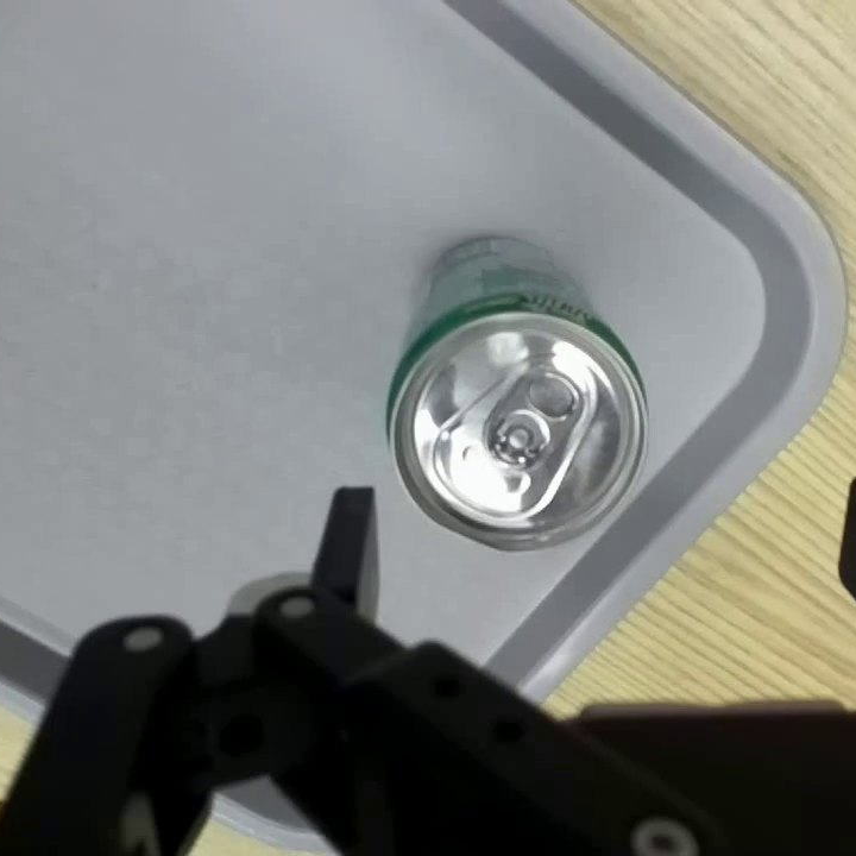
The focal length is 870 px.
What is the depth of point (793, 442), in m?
0.297
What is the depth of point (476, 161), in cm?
26.2
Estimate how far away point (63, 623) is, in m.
0.324
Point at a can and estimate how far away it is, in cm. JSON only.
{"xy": [516, 396], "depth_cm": 18.0}
